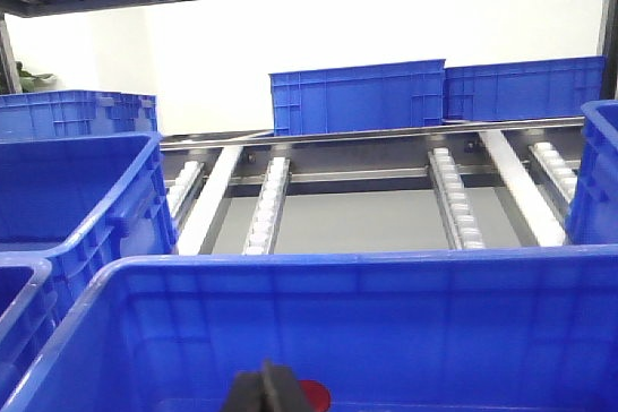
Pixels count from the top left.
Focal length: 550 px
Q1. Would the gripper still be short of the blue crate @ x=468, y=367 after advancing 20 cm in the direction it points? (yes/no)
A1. yes

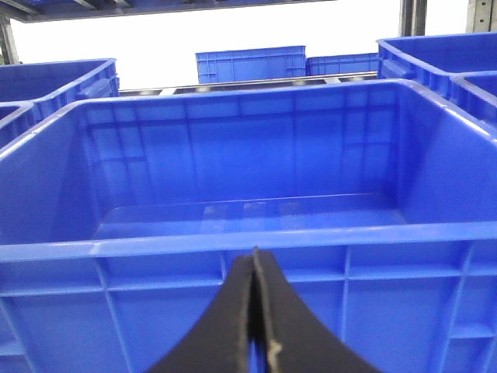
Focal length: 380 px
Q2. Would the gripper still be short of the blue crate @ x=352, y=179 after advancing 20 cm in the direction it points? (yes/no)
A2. yes

